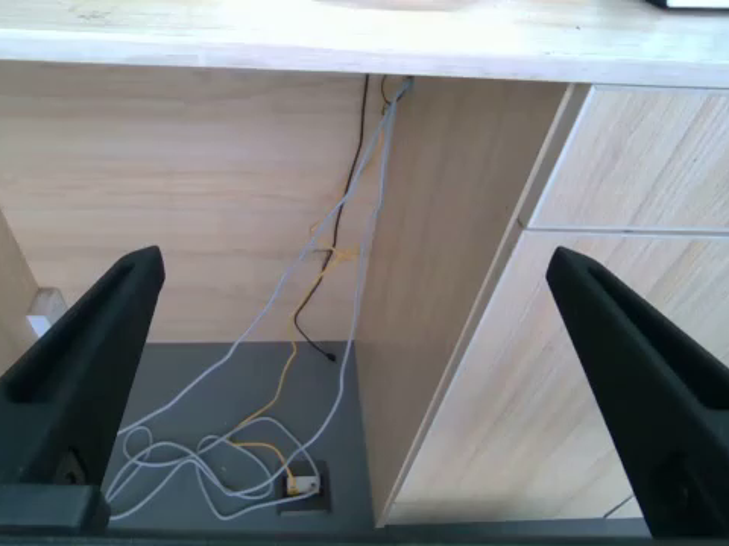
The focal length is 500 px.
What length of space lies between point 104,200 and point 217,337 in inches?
17.74

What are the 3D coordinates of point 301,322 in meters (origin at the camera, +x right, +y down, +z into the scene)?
(-0.152, 0.122, 1.241)

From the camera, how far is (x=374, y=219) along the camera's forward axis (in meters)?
1.030

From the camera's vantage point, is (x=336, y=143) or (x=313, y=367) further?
(x=313, y=367)

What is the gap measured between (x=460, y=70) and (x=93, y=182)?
812 millimetres

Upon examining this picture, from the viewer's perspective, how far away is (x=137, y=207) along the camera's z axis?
0.965m

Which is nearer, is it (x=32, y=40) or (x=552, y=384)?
(x=32, y=40)

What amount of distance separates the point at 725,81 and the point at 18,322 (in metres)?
1.150

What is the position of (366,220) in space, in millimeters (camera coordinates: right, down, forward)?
(5, -104, 1035)

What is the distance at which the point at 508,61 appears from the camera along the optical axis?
333mm

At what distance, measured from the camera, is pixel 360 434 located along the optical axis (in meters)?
1.148

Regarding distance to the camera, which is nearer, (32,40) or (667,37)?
(32,40)

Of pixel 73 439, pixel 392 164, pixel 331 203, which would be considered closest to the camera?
pixel 73 439

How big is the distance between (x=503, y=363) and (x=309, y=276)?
24.65 inches

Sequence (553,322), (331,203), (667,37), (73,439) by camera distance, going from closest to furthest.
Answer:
(73,439) → (667,37) → (553,322) → (331,203)

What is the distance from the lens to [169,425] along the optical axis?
110.5 centimetres

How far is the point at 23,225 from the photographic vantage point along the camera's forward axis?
965 mm

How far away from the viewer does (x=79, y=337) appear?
94 mm

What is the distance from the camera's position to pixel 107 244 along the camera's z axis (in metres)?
1.022

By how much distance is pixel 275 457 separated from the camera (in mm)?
1091

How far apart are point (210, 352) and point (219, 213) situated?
40.8 centimetres

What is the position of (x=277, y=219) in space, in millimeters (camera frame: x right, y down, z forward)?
(-174, -107, 1019)

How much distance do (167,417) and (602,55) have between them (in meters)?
1.079
